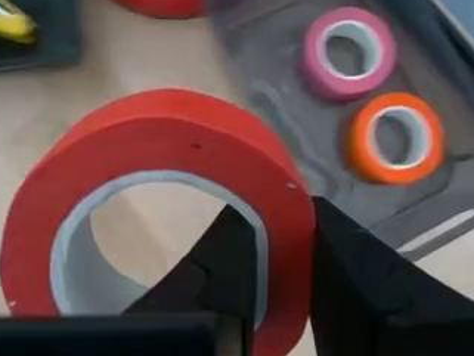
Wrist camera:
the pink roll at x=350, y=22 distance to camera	13.1 in
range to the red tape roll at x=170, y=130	3.3 in
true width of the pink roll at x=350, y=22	2.5 in
